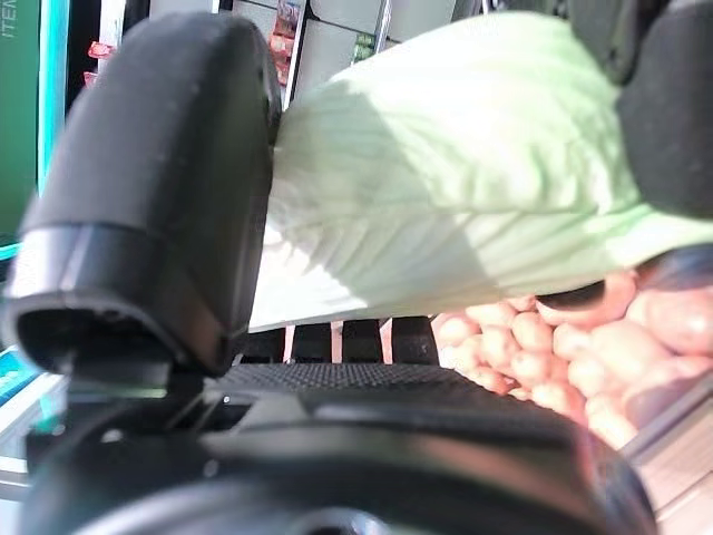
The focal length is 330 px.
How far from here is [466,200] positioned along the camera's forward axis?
0.272 feet

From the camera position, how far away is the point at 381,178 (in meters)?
0.085
